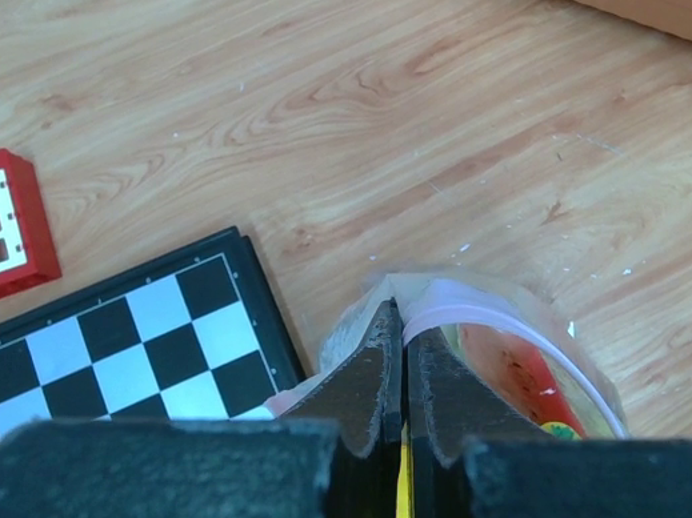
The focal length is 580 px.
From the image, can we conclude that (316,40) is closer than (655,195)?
No

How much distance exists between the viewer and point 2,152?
44.5 cm

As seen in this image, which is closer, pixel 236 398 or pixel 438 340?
pixel 438 340

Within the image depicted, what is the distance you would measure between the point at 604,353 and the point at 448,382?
368 mm

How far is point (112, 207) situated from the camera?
18.25 inches

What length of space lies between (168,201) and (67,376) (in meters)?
0.14

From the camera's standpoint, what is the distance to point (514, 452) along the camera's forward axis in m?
0.03

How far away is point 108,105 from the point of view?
477mm

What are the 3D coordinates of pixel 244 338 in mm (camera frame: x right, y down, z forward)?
(-67, 54, 401)

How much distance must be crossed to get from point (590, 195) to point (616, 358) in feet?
0.42

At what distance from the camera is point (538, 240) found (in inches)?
16.90

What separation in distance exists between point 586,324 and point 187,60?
0.38 m

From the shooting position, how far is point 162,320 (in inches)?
16.05

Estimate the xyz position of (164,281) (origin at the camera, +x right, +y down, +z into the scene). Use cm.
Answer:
(-12.3, 1.5, 41.2)

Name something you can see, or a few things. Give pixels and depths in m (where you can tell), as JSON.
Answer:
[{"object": "checkerboard", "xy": [38, 377], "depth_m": 0.409}, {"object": "red watermelon slice", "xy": [516, 377]}]

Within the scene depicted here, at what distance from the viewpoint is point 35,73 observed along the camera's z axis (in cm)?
48.7

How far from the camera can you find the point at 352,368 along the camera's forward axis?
3.95 inches

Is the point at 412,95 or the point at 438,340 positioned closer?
the point at 438,340
